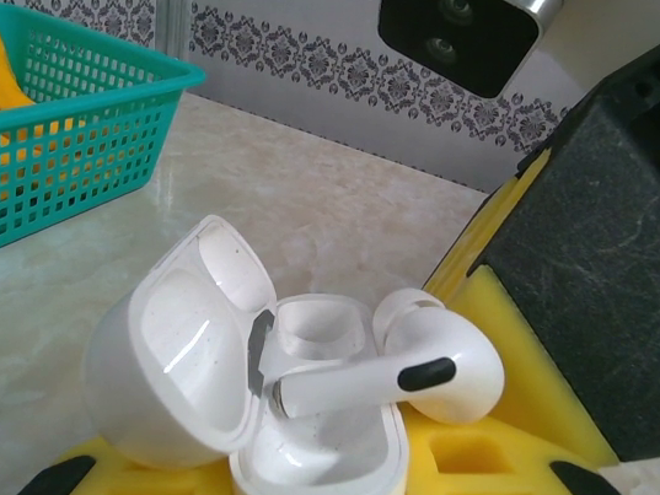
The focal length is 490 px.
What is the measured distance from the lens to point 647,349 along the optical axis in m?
0.075

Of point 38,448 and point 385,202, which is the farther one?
point 385,202

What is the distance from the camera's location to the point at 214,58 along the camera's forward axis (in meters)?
0.721

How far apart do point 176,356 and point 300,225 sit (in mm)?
368

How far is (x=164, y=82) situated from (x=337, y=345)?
31.7 cm

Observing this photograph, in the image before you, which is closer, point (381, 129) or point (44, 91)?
point (44, 91)

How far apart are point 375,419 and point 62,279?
0.299m

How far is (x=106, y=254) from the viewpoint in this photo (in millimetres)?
335

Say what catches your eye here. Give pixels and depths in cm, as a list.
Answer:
- teal basket (42, 143): 28.8 cm
- open charging case (326, 480): 5.7 cm
- white earbud (387, 376): 6.7 cm

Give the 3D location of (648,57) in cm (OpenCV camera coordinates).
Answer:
(5.8, -3.5, 8.8)

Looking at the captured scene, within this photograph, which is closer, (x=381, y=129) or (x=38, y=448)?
(x=38, y=448)

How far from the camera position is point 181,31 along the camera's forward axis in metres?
0.708

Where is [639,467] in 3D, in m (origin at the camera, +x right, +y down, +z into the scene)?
(0.174, 0.124, 0.278)

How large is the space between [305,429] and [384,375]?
1.3 cm

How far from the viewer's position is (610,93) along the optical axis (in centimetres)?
8.3

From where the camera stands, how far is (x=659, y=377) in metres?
0.075

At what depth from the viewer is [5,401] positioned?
9.00 inches

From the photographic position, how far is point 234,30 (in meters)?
0.690
